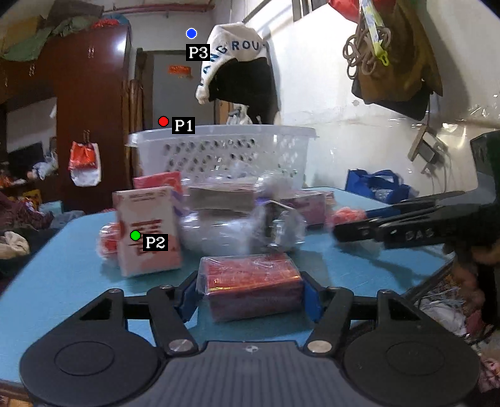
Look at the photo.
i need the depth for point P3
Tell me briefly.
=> The scene depth at point P3 is 2.50 metres.
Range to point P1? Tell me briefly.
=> Point P1 lies at roughly 2.53 metres from the camera.
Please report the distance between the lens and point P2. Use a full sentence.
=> Looking through the camera, point P2 is about 0.17 metres away.
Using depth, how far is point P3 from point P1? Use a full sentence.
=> distance from point P3 to point P1 is roughly 1.35 metres
